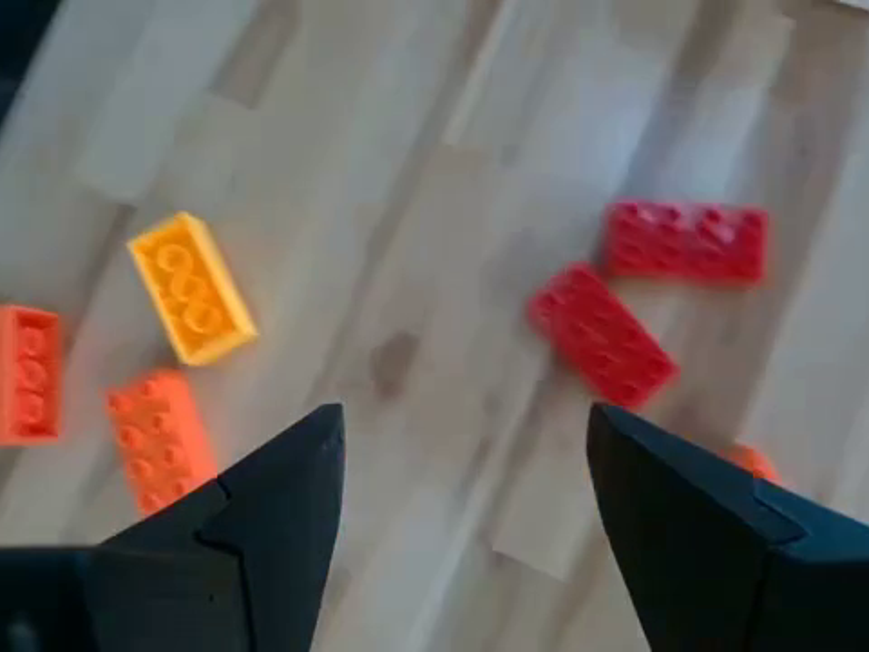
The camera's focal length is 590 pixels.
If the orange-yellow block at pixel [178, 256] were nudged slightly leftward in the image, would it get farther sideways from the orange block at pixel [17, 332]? No
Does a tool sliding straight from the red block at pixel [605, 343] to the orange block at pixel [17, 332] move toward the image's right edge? No
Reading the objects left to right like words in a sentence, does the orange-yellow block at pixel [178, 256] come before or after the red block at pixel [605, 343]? Before
